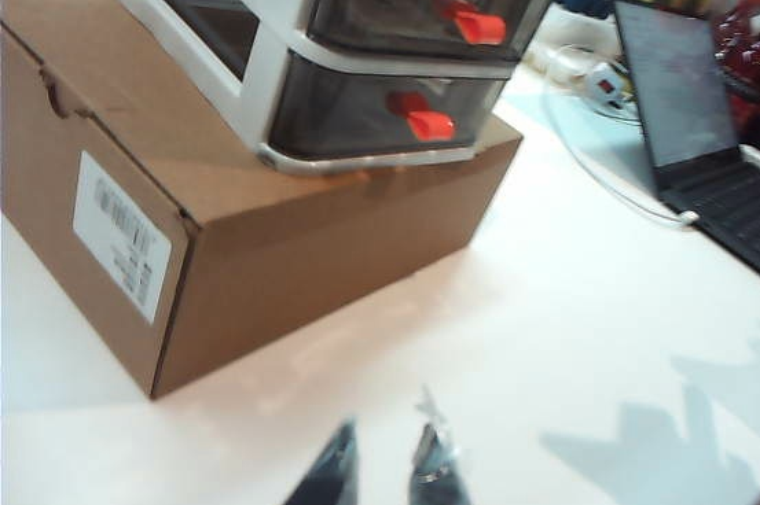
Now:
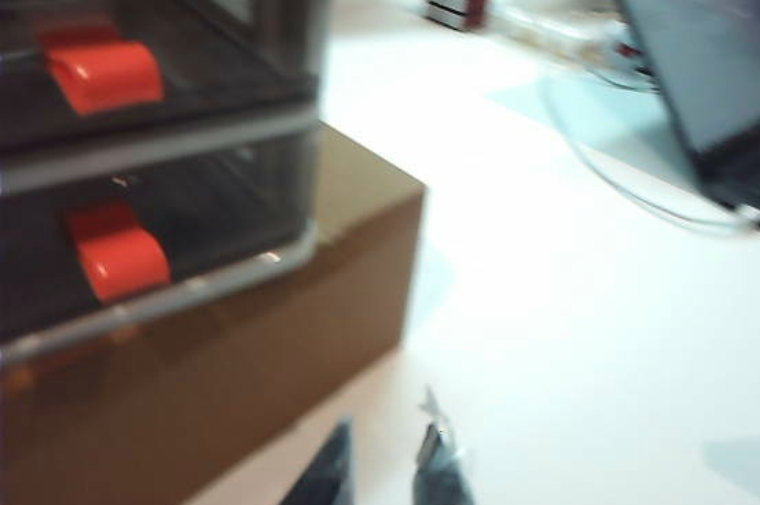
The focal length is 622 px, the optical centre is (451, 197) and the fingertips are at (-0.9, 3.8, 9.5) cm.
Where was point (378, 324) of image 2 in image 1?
[469, 222]
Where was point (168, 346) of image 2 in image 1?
[410, 184]
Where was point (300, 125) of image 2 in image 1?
[506, 75]
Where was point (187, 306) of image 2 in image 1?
[424, 163]
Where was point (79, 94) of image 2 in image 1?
[474, 35]
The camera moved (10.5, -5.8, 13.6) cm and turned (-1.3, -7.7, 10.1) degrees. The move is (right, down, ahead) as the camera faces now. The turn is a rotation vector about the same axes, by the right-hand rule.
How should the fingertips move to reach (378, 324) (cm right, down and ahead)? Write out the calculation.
In image 1: (469, 222)
Lens distortion: small
Corrected for the turn = (469, 222) rotated by (1.3, 7.7, -10.1) degrees = (556, 197)
Disparity in x = 556 - 378 = 178 px
Pixels from centre = 556 - 451 = 105 px
Depth = (focal length * move right - pixels from centre * move ahead) / disparity = (622 * 10.5 - 105 * 13.6) / 178 = (6531 - 1428) / 178 = 5103 / 178 = 28.7 cm
Right of the camera = (x - centre x) * depth / focal length = (378 - 451) * 28.7 / 622 = -3.4 cm
Down from the camera = (y - centre y) * depth / focal length = (324 - 197) * 28.7 / 622 = 5.9 cm
Offset = (right, down, depth) - fingertips = (-3.4, 5.9, 28.7) - (-0.9, 3.8, 9.5) = (-2.5, 2.1, 19.2) cm
Between the fingers? no
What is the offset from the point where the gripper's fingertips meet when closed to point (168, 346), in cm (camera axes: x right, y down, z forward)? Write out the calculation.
In image 1: (410, 184)
Lens distortion: small
Corrected for the turn = (410, 184) rotated by (1.3, 7.7, -10.1) degrees = (490, 170)
Disparity in x = 490 - 168 = 322 px
Pixels from centre = 490 - 451 = 39 px
Depth = (focal length * move right - pixels from centre * move ahead) / disparity = (622 * 10.5 - 39 * 13.6) / 322 = (6531 - 530.4) / 322 = 6000.6 / 322 = 18.6 cm
Right of the camera = (x - centre x) * depth / focal length = (168 - 451) * 18.6 / 622 = -8.5 cm
Down from the camera = (y - centre y) * depth / focal length = (346 - 197) * 18.6 / 622 = 4.5 cm
Offset = (right, down, depth) - fingertips = (-8.5, 4.5, 18.6) - (-0.9, 3.8, 9.5) = (-7.6, 0.7, 9.1) cm
Between the fingers? no
